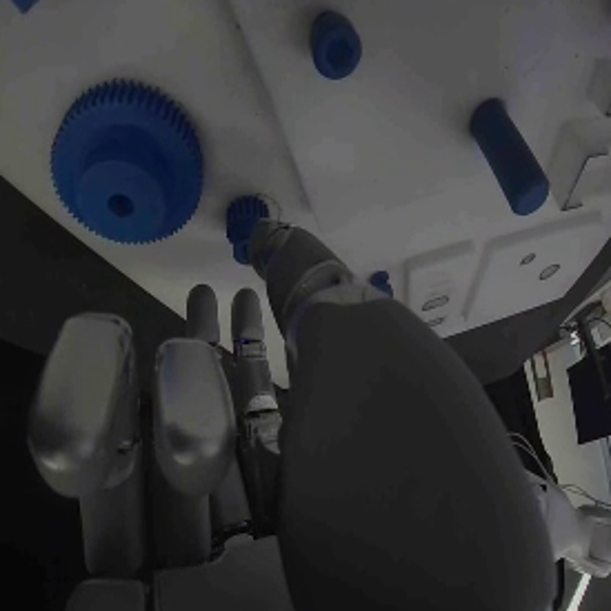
Estimate how far from the lens the surface at (223, 274) is. Give it in inches. No need to be exact.
=> roughly 7 inches
What's the z-distance of the small blue peg seen at (245, 225) from the camera (inches)? No need to be exact.
=> roughly 5 inches
is the surface at (147, 354) behind the surface at (521, 127) depth-wise
(yes/no)
=> yes
